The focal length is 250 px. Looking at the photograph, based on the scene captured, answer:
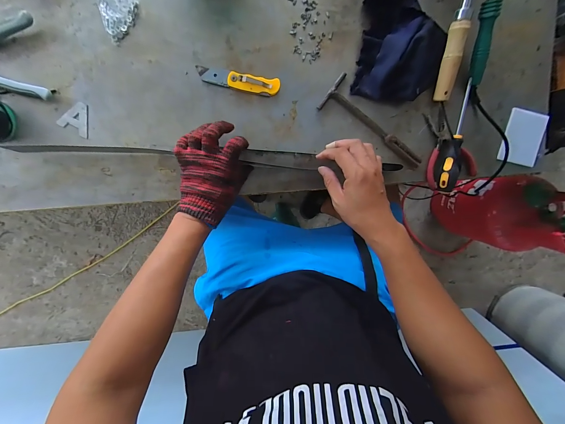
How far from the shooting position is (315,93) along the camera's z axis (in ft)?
1.53

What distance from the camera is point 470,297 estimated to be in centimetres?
144.7

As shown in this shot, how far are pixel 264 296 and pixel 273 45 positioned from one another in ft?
1.44

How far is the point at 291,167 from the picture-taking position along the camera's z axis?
48.3 centimetres

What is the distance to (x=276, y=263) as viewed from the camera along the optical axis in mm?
476

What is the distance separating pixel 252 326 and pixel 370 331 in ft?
0.57

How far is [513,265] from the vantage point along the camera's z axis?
56.36 inches

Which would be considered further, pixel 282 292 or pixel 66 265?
pixel 66 265

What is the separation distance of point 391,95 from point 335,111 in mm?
101

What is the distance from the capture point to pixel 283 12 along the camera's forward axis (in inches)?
17.48

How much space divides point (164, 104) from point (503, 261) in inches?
71.13

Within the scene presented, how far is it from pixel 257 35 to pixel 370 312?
505 millimetres

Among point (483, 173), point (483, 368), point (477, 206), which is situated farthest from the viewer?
point (477, 206)

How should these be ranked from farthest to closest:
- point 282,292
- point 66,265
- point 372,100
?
point 66,265 → point 372,100 → point 282,292

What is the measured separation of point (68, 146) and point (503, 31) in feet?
2.73

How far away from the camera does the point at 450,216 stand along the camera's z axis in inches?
46.59

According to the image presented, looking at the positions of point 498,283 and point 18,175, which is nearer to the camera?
point 18,175

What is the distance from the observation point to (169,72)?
0.44 metres

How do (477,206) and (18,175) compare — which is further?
(477,206)

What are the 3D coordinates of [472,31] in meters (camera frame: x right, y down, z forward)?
(0.333, -0.316, 0.447)

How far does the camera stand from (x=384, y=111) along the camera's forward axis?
1.582 feet

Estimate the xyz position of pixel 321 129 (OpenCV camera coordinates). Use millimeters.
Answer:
(74, -156, 480)

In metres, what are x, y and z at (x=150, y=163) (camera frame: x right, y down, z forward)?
(-0.240, -0.087, 0.461)
